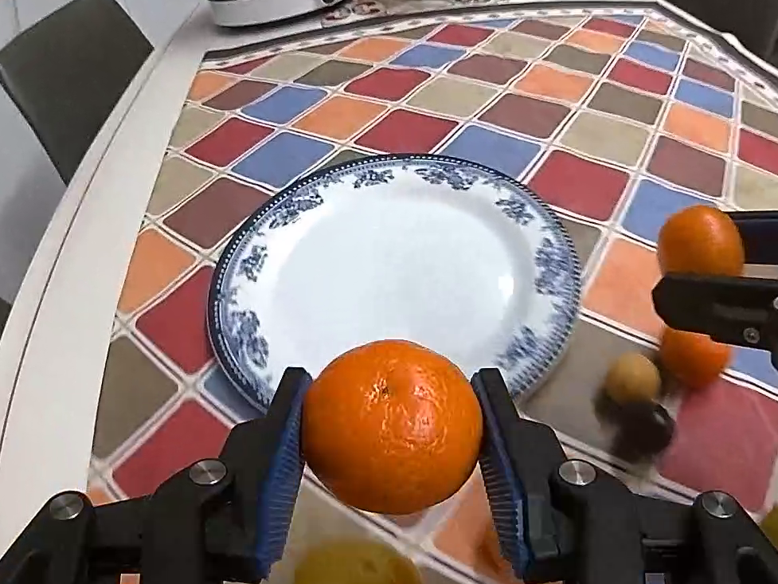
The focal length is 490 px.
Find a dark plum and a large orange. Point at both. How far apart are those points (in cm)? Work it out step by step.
Dark plum: at (640, 429), depth: about 18.6 cm
Large orange: at (393, 425), depth: about 8.5 cm
Gap across the image: about 11.8 cm
Depth gap = 18.6 - 8.5 = 10.1 cm
Straight-line distance = sqrt(gap across the image^2 + depth gap^2) = sqrt(11.8^2 + 10.1^2) = 15.5 cm
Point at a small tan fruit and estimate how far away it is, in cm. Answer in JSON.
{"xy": [632, 379], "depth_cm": 20.3}
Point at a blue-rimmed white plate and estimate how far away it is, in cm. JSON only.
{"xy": [397, 274], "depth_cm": 29.0}
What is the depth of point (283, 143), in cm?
41.8
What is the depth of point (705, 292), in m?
0.117
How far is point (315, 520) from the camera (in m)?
0.195
